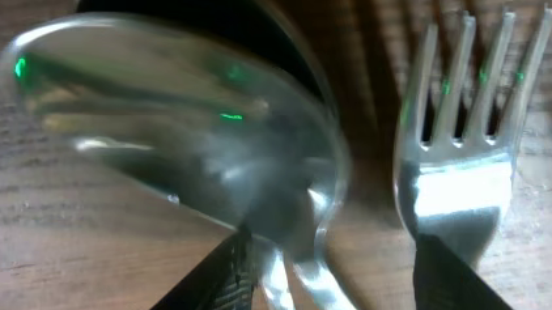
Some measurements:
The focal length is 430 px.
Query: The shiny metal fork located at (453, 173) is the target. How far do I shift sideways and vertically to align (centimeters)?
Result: 2.7 centimetres to the right, 1.7 centimetres up
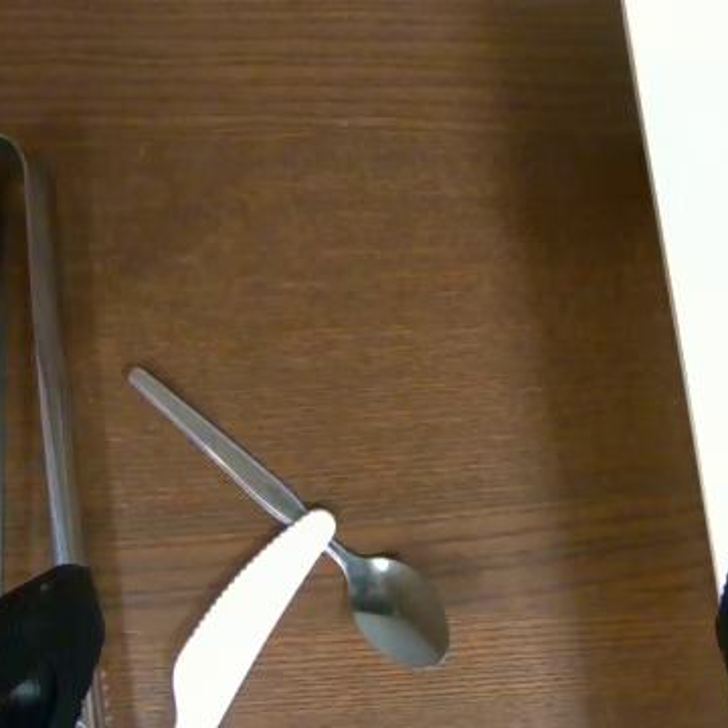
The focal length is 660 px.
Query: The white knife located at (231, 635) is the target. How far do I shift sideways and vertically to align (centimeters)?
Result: 6.0 centimetres to the left, 10.4 centimetres down
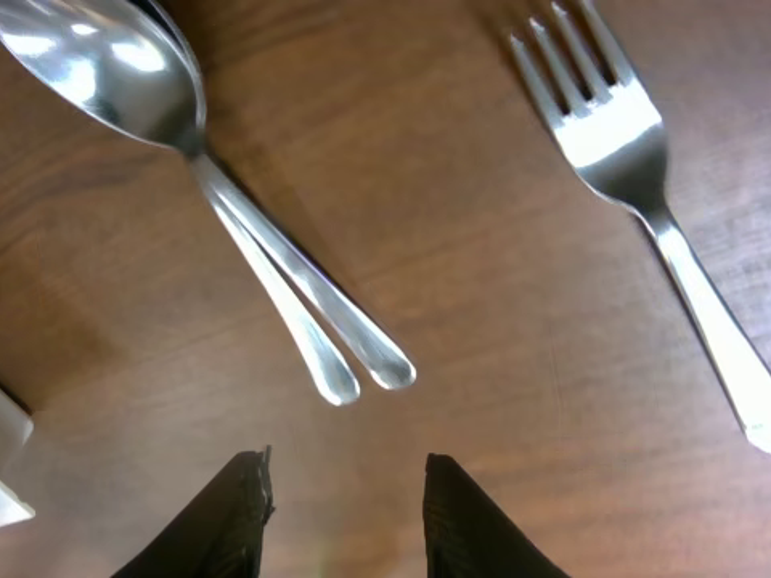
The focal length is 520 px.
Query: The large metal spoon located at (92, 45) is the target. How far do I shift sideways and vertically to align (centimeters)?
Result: 7.2 centimetres to the left, 7.3 centimetres up
